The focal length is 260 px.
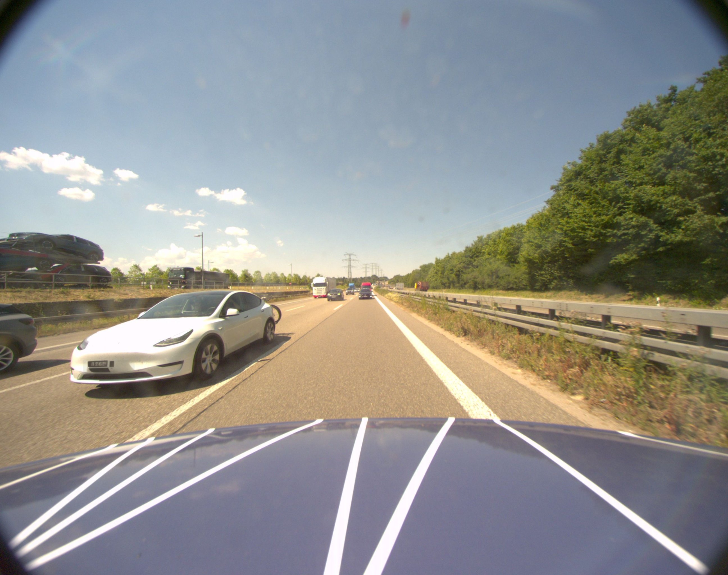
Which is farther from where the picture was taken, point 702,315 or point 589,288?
point 589,288

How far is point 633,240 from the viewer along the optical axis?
2438 cm

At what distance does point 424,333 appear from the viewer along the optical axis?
9061mm

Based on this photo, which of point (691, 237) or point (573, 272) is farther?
point (573, 272)

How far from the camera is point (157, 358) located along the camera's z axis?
156 inches

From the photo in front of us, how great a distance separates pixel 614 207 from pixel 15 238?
47293 millimetres

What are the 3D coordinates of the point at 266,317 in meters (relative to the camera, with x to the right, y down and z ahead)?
(-2.86, 0.77, 7.39)

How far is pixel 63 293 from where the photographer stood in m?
14.9

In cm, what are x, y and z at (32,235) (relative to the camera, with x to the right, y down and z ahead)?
(-2122, -348, 1631)

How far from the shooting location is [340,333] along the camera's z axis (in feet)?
31.2

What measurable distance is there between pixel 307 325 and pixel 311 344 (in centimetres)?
408

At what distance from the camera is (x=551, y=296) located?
35477 millimetres

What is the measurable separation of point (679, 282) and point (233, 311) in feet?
110

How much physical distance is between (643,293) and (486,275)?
32.9 metres

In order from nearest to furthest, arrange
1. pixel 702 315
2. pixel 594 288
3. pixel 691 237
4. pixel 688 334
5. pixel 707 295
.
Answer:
pixel 688 334, pixel 702 315, pixel 691 237, pixel 707 295, pixel 594 288

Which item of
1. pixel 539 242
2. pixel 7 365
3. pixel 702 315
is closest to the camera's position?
pixel 7 365

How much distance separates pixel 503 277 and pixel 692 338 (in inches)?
2060

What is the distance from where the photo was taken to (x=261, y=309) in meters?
7.52

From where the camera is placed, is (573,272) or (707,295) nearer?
(707,295)

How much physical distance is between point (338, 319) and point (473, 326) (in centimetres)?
781

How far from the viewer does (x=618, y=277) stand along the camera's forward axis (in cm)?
2688

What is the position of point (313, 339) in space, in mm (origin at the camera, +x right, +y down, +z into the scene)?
(-1756, 1645, 8590)

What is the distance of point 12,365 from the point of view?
5.51m
